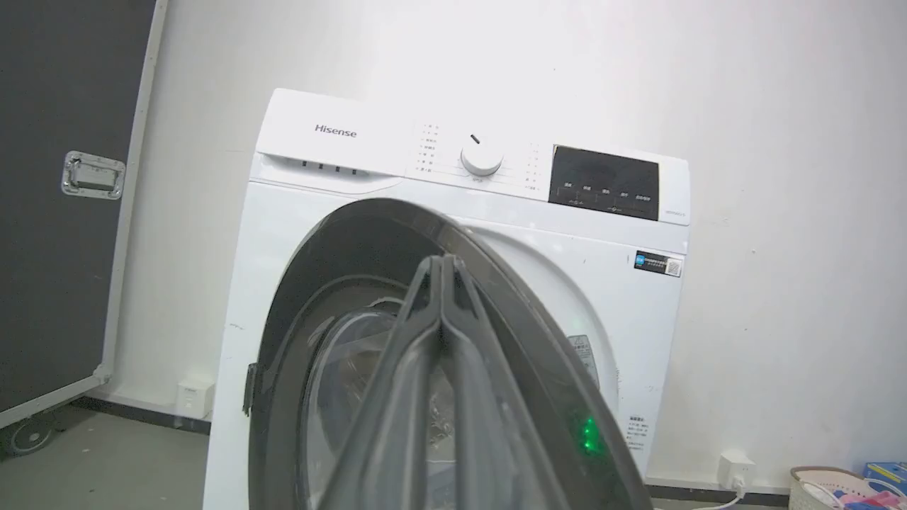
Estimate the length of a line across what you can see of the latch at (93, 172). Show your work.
Physical size ≈ 10.3 cm
Endpoints: (90, 197), (96, 156)
Size in the image = sqrt((96 - 90)^2 + (197 - 156)^2) = 41 px
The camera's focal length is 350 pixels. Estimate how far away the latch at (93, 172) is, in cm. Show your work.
Distance from the camera = focal length * physical size / size in the image = 350 * 10.3 / 41 = 87.9 cm
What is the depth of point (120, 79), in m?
0.84
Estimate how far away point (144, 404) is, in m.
1.00
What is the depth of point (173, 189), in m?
0.97
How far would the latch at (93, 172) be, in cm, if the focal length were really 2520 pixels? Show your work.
Distance from the camera = focal length * physical size / size in the image = 2520 * 10.3 / 41 = 633.1 cm
